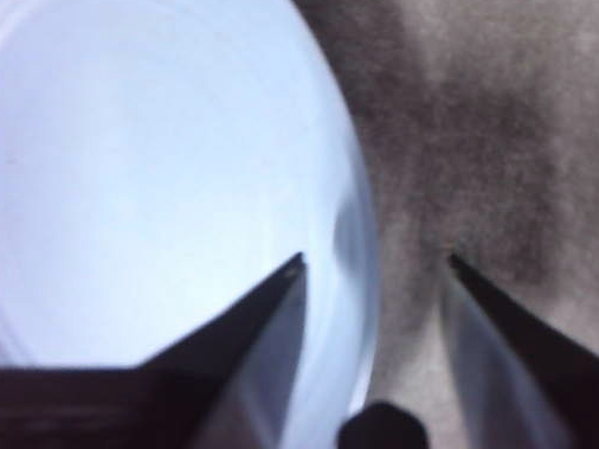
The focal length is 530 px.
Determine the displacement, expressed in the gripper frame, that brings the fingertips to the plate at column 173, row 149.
Left by 0.057 meters, up by 0.021 meters and forward by 0.037 meters

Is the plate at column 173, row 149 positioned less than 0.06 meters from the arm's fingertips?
Nope

